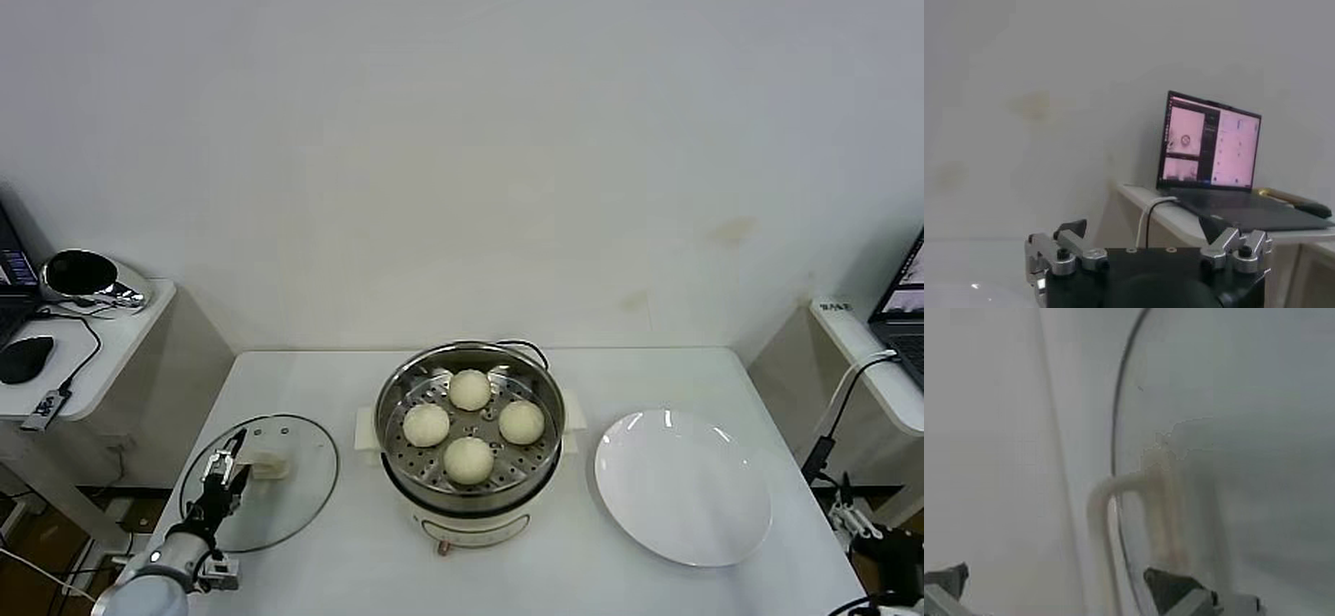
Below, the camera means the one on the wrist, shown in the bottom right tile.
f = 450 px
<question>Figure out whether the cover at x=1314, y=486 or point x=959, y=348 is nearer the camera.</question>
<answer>I'd say the cover at x=1314, y=486.</answer>
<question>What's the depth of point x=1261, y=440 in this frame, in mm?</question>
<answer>216 mm from the camera.</answer>
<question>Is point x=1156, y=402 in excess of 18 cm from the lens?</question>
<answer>Yes.</answer>
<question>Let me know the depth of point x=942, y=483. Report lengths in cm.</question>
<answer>About 52.3 cm from the camera.</answer>
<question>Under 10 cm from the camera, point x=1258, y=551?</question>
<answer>No.</answer>
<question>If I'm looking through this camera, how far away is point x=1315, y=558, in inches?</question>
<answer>I'd say 7.9 in.</answer>
